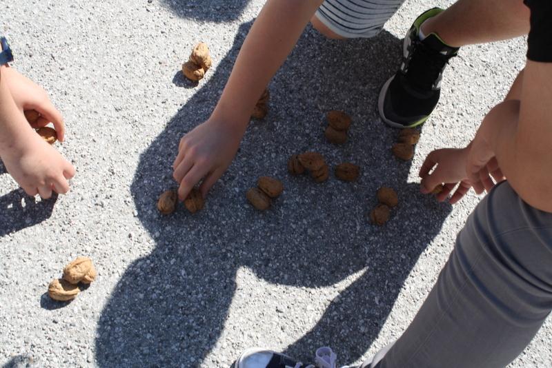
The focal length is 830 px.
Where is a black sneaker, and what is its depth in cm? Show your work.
Position in the image: (416, 78)
Opposite edges: (397, 126), (441, 9)
Size in the image = √((441 - 397)² + (126 - 9)²) = 125 px
True size ≈ 20.0 cm
Distance from the camera = focal length × true size / size in the image = 830 × 20.0 / 125 = 132.8 cm
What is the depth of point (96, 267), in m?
1.139
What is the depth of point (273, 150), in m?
1.275
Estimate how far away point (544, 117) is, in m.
0.914
